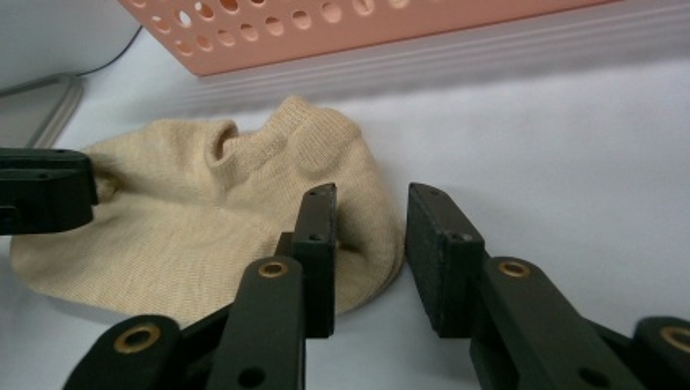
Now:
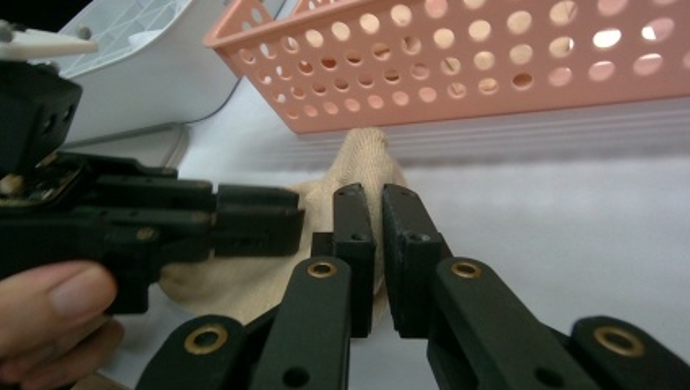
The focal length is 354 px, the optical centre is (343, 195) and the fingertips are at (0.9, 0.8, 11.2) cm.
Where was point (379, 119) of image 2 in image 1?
[287, 52]
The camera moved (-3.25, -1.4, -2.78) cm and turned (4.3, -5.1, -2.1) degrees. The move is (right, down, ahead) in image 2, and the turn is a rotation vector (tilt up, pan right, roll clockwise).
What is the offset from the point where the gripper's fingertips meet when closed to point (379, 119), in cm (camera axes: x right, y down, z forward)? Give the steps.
Match in image 1: (287, 52)
Lens distortion: small
With the camera's turn undone = (287, 52) rotated by (-4.3, 5.1, 2.1) degrees = (325, 82)
Shift in x = 325 - 379 = -54 px
Pixels from centre = 325 - 343 = -18 px
Depth = (focal length · move right - pixels from centre · move ahead) / shift = (354 · (-3.25) - (-18) · (-2.78)) / (-54) = (-1150.5 - 50.04) / (-54) = -1200.54 / (-54) = 22.2 cm
Right of the camera = (x - centre x) · depth / focal length = (379 - 343) · 22.2 / 354 = 2.3 cm
Down from the camera = (y - centre y) · depth / focal length = (119 - 195) · 22.2 / 354 = -4.8 cm
Offset = (right, down, depth) - fingertips = (2.3, -4.8, 22.2) - (0.9, 0.8, 11.2) = (1.4, -5.6, 11.0) cm
If I closed now, would that point be between the fingertips? no
